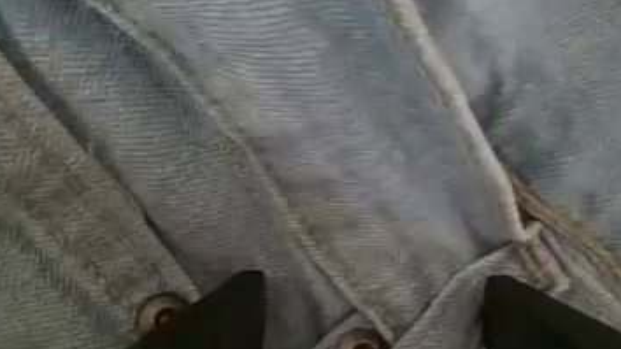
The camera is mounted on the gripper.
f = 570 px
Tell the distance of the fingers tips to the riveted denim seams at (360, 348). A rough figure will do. approximately 1 centimeter
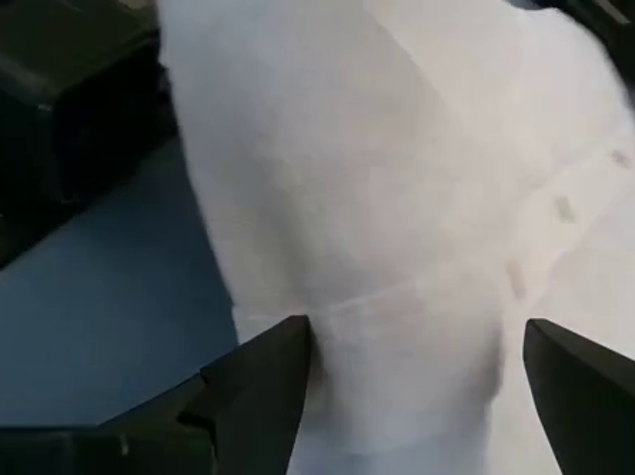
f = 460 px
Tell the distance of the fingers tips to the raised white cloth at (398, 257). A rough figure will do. approximately 2 centimeters
